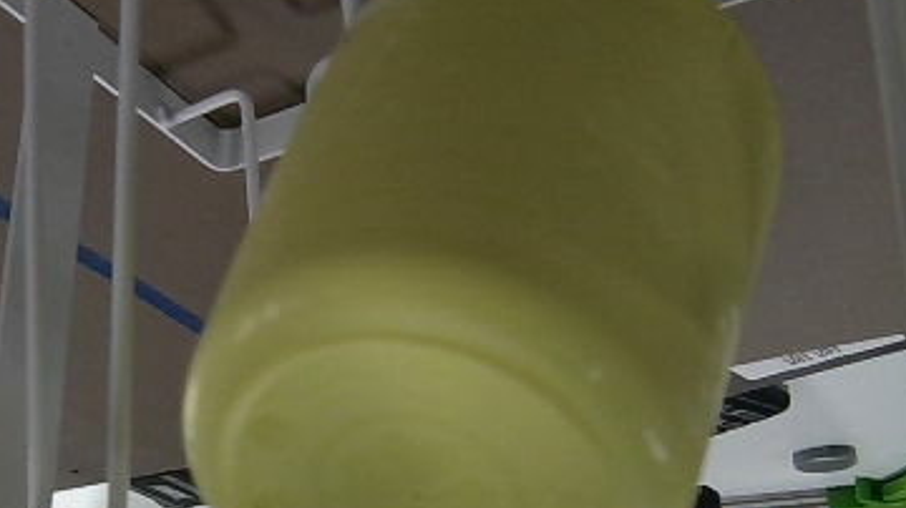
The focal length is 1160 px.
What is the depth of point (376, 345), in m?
0.107
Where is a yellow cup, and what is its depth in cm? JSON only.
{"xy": [494, 282], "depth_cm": 10.3}
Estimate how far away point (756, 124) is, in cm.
12.8
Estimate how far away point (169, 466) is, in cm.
64.1
